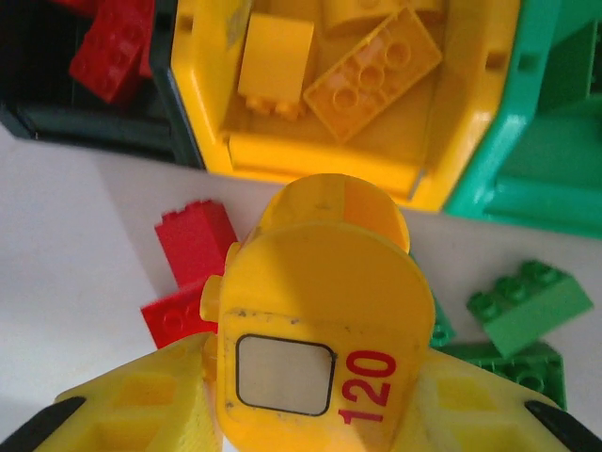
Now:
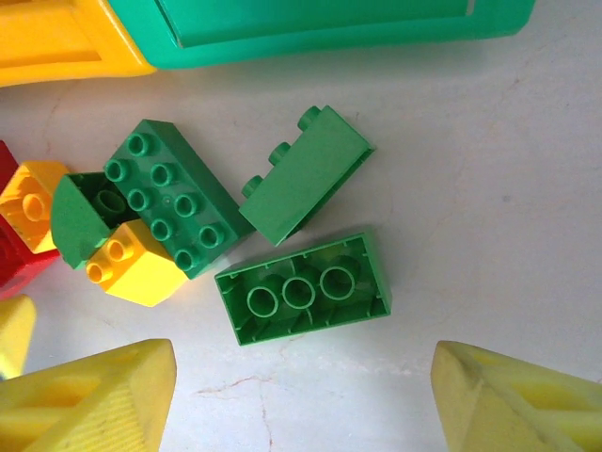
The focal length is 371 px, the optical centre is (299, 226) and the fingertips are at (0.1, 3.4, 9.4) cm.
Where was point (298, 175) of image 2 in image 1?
[538, 314]
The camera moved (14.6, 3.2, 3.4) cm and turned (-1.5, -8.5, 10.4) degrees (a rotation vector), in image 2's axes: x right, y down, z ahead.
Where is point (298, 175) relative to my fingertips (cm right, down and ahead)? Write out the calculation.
Match in image 1: (538, 314)
Lens distortion: small
Corrected for the turn = (538, 314) rotated by (1.5, 8.5, -10.4) degrees = (636, 259)
Disparity in x = 636 - 298 = 338 px
Pixels from centre = 636 - 299 = 337 px
Depth = (focal length × move right - pixels from centre × move ahead) / disparity = (371 × 14.6 - 337 × 3.4) / 338 = (5416.6 - 1145.8) / 338 = 4270.8 / 338 = 12.6 cm
Right of the camera = (x - centre x) × depth / focal length = (298 - 299) × 12.6 / 371 = 0.0 cm
Down from the camera = (y - centre y) × depth / focal length = (175 - 226) × 12.6 / 371 = -1.7 cm
Offset = (right, down, depth) - fingertips = (0.0, -1.7, 12.6) - (0.1, 3.4, 9.4) = (-0.1, -5.1, 3.2) cm
Is that point where the fingertips would close? no
